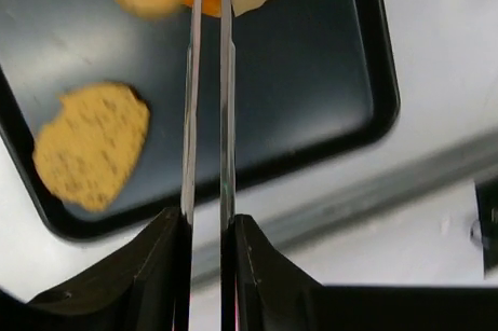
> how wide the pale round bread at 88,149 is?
Close to 7.5 cm.
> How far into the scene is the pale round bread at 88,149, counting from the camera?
It's 35.5 cm away.
